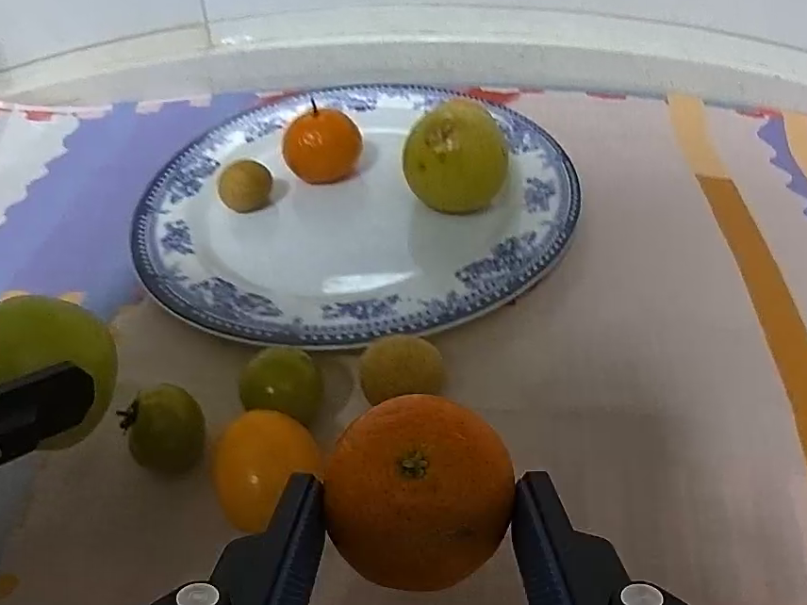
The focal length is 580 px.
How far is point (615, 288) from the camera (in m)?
0.236
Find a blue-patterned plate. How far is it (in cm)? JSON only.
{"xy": [350, 263], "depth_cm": 25.1}
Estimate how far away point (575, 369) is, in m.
0.208
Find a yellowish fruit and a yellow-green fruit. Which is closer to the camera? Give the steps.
Yellowish fruit: at (402, 365), depth ≈ 18.8 cm
Yellow-green fruit: at (454, 160), depth ≈ 24.1 cm
Comparison: 18.8 < 24.1
Closer: yellowish fruit
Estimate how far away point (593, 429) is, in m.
0.191
